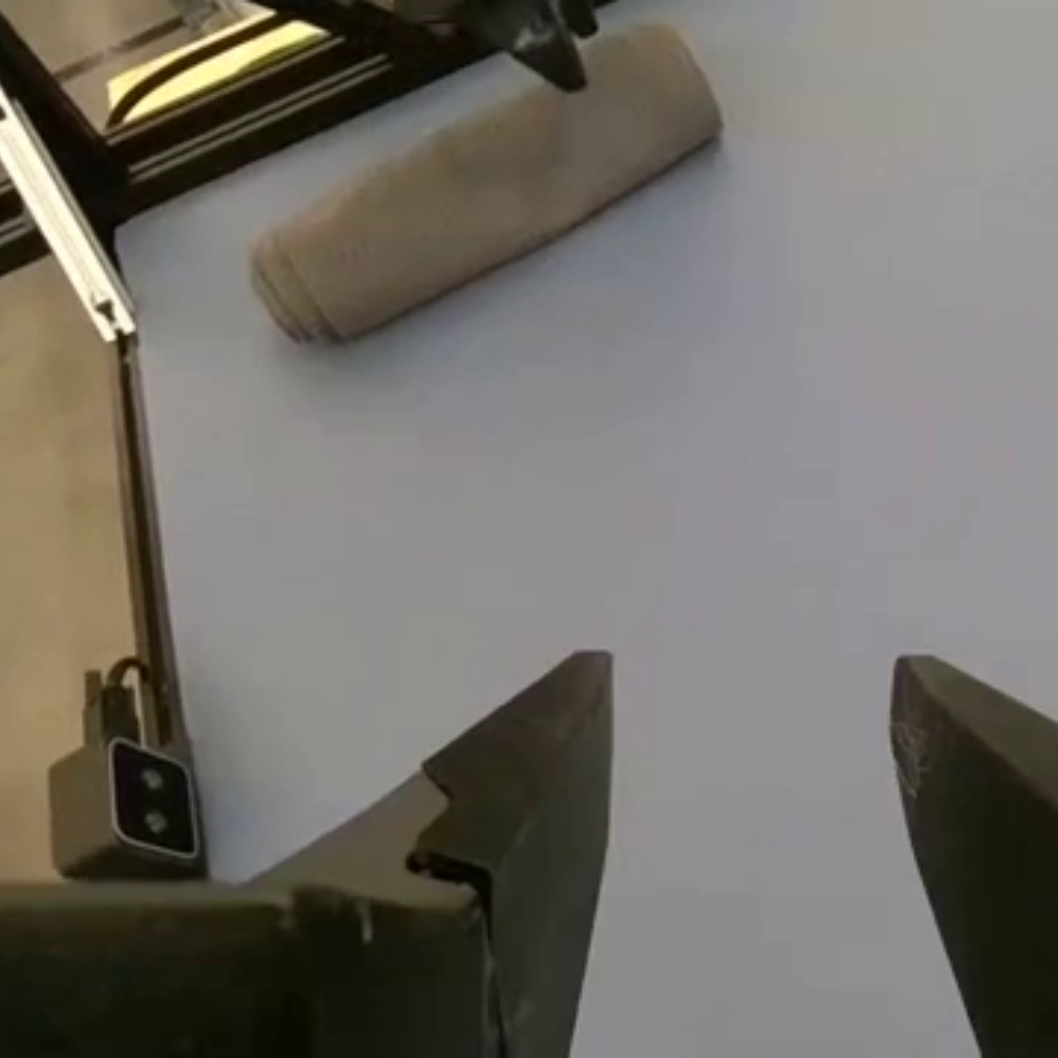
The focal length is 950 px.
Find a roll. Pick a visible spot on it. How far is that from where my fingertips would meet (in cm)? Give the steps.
Where the fingertips would meet: at (749, 695), depth ≈ 10.9 cm
Roll: at (483, 180), depth ≈ 50.2 cm
Ahead = object depth − fingertip depth = 50.2 − 10.9 = 39.3 cm
Right of the fingertips ≈ -10.2 cm
Down from the fingertips ≈ -20.5 cm
Straight-line distance = √(ahead² + right² + down²) = √(39.3² + (-10.2)² + (-20.5)²) = 45.5 cm
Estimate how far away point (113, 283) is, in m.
0.565
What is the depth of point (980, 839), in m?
0.083
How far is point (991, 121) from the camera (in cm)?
54.4
